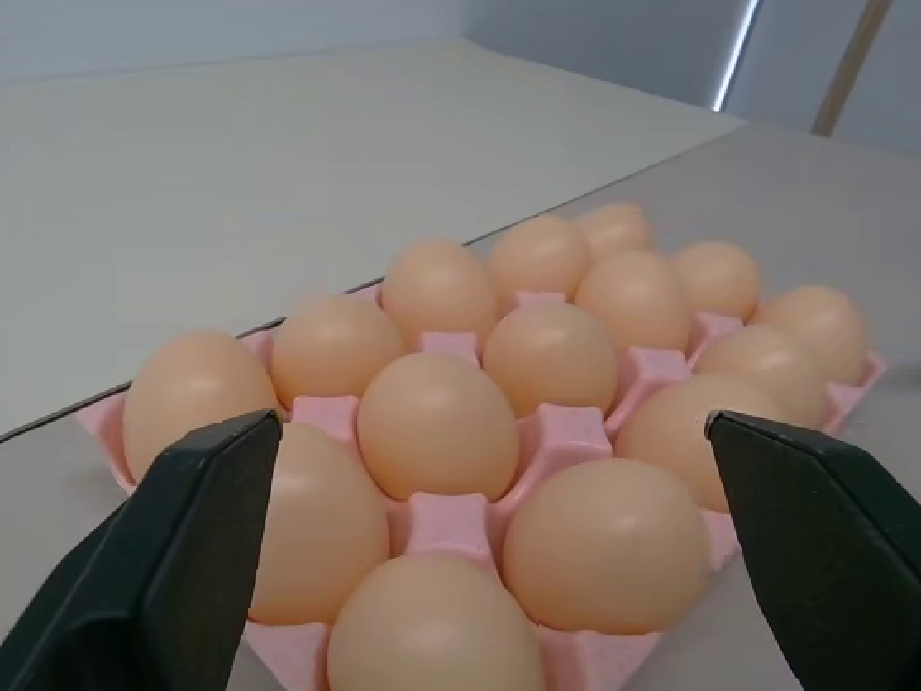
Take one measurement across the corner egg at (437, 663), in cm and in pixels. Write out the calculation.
True size ≈ 3.9 cm
Opposite edges: (328, 663), (541, 663)
Size in pixels = 541 - 328 = 213 px
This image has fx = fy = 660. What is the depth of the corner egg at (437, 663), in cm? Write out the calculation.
Distance = focal length * true size / size in pixels = 660 * 3.9 / 213 = 12.1 cm
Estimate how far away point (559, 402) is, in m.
0.178
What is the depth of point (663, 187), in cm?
43.8
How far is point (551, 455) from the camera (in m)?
0.165
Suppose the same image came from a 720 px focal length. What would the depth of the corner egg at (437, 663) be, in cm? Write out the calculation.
Distance = focal length * true size / size in pixels = 720 * 3.9 / 213 = 13.2 cm
